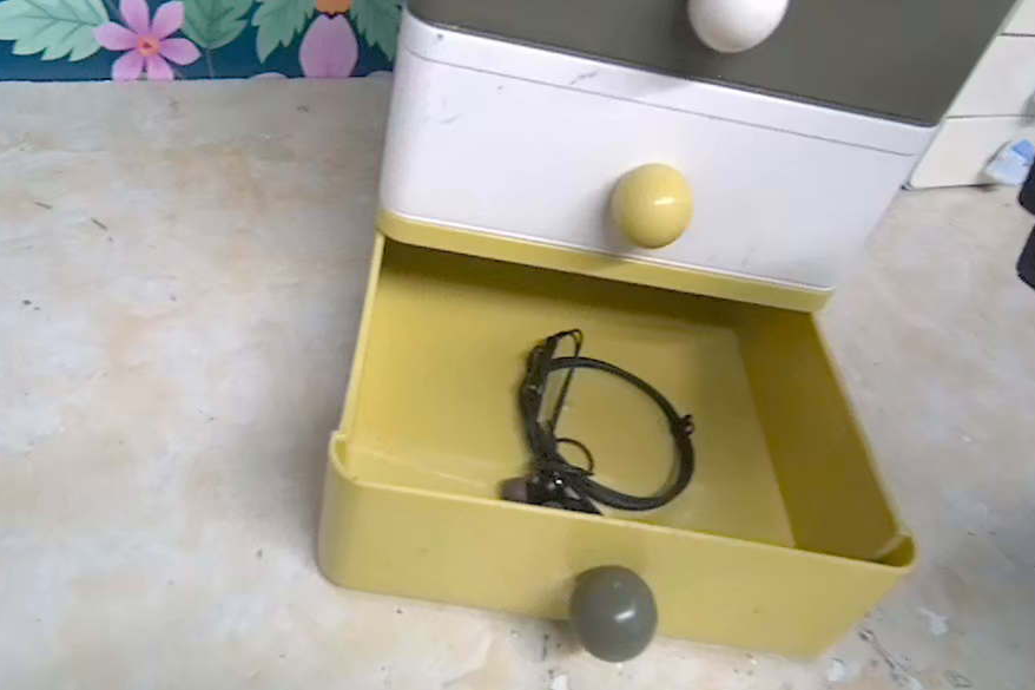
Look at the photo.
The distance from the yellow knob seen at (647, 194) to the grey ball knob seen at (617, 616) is 137 mm.
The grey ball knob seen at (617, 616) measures 27 mm across.
